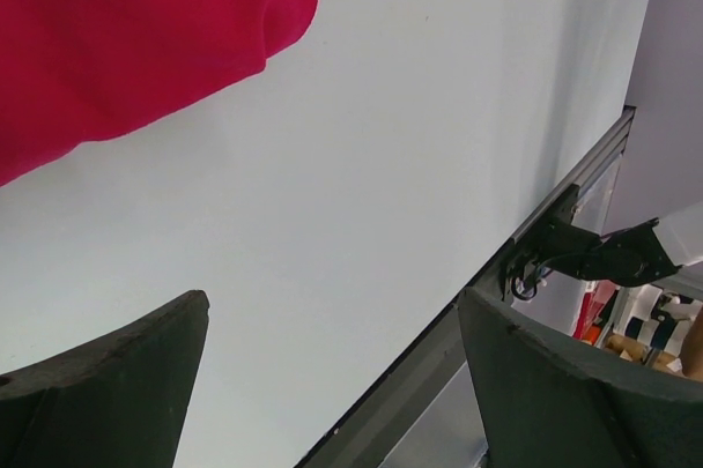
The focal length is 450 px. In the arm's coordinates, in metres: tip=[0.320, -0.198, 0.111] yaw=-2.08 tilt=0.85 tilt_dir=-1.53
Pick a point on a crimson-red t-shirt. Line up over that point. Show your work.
Crimson-red t-shirt: pixel (102, 46)
Where the gripper would land: (181, 212)
Gap right in the picture ≈ -0.031 m
Gap up in the picture ≈ 0.076 m
Picture right, in the arm's axes = (cos(yaw), sin(yaw)) = (cos(-2.08), sin(-2.08)) = (-0.487, -0.873)
Picture up, in the arm's axes = (-sin(yaw), cos(yaw)) = (0.873, -0.487)
Move = gap right × picture right + gap up × picture up = -0.031 × (-0.487, -0.873) + 0.076 × (0.873, -0.487) = (0.081, -0.010) m
Target = tip + move = (0.320, -0.198) + (0.081, -0.010) = (0.401, -0.208) m
Length of the move = √(0.081² + (-0.010)²) = 0.082 m
Lined up before moving (within 0.02 m)? 0.082 ≥ 0.02, so no
